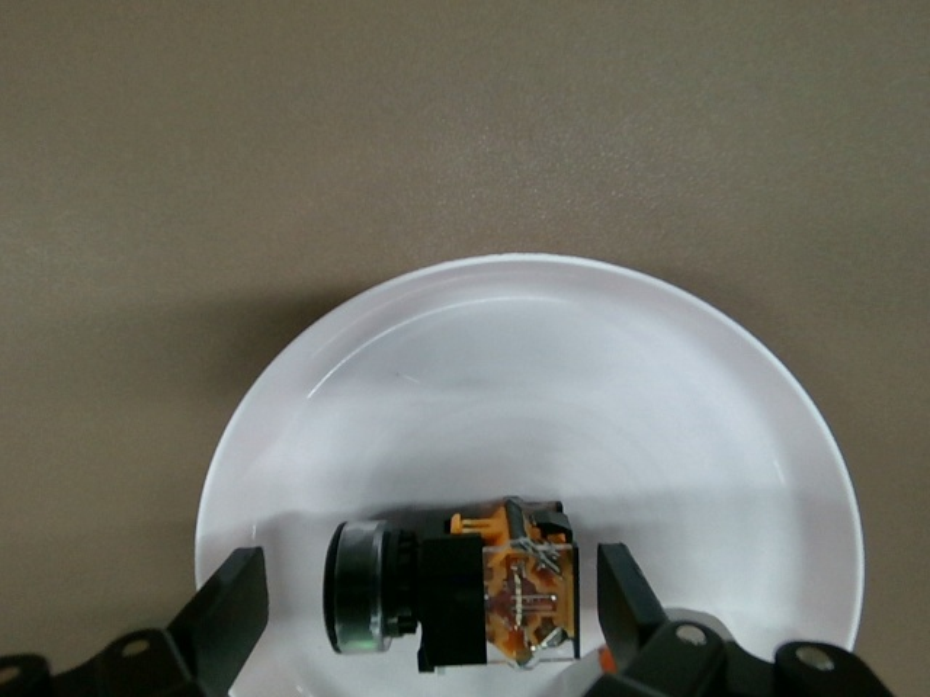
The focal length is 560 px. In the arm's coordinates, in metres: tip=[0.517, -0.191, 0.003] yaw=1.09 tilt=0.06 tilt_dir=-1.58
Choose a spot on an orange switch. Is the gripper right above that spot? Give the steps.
Orange switch: pixel (454, 593)
Where the gripper would land: (431, 555)
Error right in the image ≈ 0.007 m
Error up in the image ≈ -0.003 m
Image right, in the arm's axes = (cos(yaw), sin(yaw)) = (cos(1.09), sin(1.09)) = (0.462, 0.887)
Image up, in the arm's axes = (-sin(yaw), cos(yaw)) = (-0.887, 0.462)
Move = error right × image right + error up × image up = 0.007 × (0.462, 0.887) + (-0.003) × (-0.887, 0.462) = (0.006, 0.005) m
Target = tip + move = (0.517, -0.191) + (0.006, 0.005) = (0.523, -0.186) m
Length of the move = √(0.006² + 0.005²) = 0.008 m
Lined up (within 0.02 m)? 0.008 < 0.02, so yes
